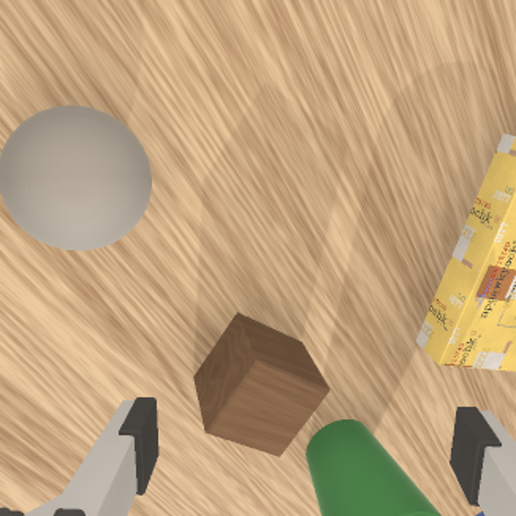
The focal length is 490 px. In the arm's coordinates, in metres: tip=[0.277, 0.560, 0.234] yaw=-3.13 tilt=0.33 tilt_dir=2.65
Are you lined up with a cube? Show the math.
Cube: at (258, 387)
Where the gripper would land: (216, 239)
Error right in the image ≈ 0.014 m
Error up in the image ≈ -0.074 m
Image right, in the arm's axes = (cos(yaw), sin(yaw)) = (cos(-3.13), sin(-3.13)) = (-1.000, -0.012)
Image up, in the arm's axes = (-sin(yaw), cos(yaw)) = (0.012, -1.000)
Move = error right × image right + error up × image up = 0.014 × (-1.000, -0.012) + (-0.074) × (0.012, -1.000) = (-0.015, 0.074) m
Target = tip + move = (0.277, 0.560) + (-0.015, 0.074) = (0.262, 0.634) m
Length of the move = √((-0.015)² + 0.074²) = 0.076 m
Lined up (within 0.02 m)? 0.076 ≥ 0.02, so no
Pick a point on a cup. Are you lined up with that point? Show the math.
Cup: at (366, 504)
Where the gripper would land: (216, 239)
Error right in the image ≈ 0.081 m
Error up in the image ≈ -0.165 m
Image right, in the arm's axes = (cos(yaw), sin(yaw)) = (cos(-3.13), sin(-3.13)) = (-1.000, -0.012)
Image up, in the arm's axes = (-sin(yaw), cos(yaw)) = (0.012, -1.000)
Move = error right × image right + error up × image up = 0.081 × (-1.000, -0.012) + (-0.165) × (0.012, -1.000) = (-0.083, 0.164) m
Target = tip + move = (0.277, 0.560) + (-0.083, 0.164) = (0.194, 0.724) m
Length of the move = √((-0.083)² + 0.164²) = 0.184 m
Lined up (within 0.02 m)? 0.184 ≥ 0.02, so no
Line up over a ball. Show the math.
Ball: at (75, 178)
Where the gripper would land: (216, 239)
Error right in the image ≈ -0.070 m
Error up in the image ≈ 0.063 m
Image right, in the arm's axes = (cos(yaw), sin(yaw)) = (cos(-3.13), sin(-3.13)) = (-1.000, -0.012)
Image up, in the arm's axes = (-sin(yaw), cos(yaw)) = (0.012, -1.000)
Move = error right × image right + error up × image up = -0.070 × (-1.000, -0.012) + 0.063 × (0.012, -1.000) = (0.071, -0.062) m
Target = tip + move = (0.277, 0.560) + (0.071, -0.062) = (0.348, 0.498) m
Length of the move = √(0.071² + (-0.062)²) = 0.094 m
Lined up before moving (within 0.02 m)? 0.094 ≥ 0.02, so no
